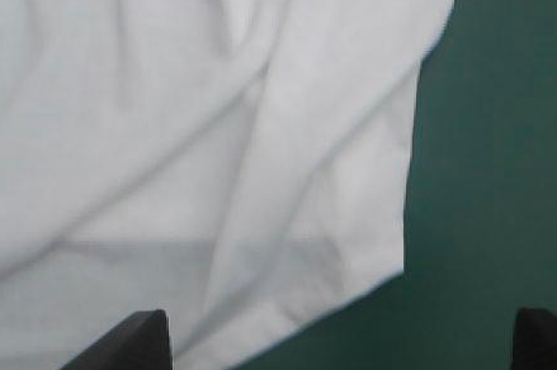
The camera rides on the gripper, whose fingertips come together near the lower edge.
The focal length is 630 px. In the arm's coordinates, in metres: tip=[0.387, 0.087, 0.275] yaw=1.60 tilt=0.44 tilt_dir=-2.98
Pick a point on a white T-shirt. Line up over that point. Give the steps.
White T-shirt: at (171, 98)
Spot straight below the gripper: (353, 286)
Gap right in the image ≈ -0.095 m
Gap up in the image ≈ 0.093 m
Image right, in the arm's axes = (cos(yaw), sin(yaw)) = (cos(1.60), sin(1.60)) = (-0.029, 1.000)
Image up, in the arm's axes = (-sin(yaw), cos(yaw)) = (-1.000, -0.029)
Move = gap right × image right + gap up × image up = -0.095 × (-0.029, 1.000) + 0.093 × (-1.000, -0.029) = (-0.090, -0.098) m
New position = tip + move = (0.387, 0.087) + (-0.090, -0.098) = (0.297, -0.011) m
Distance to move = √((-0.090)² + (-0.098)²) = 0.133 m
Lined up to begin with (within 0.02 m)? 0.133 ≥ 0.02, so no
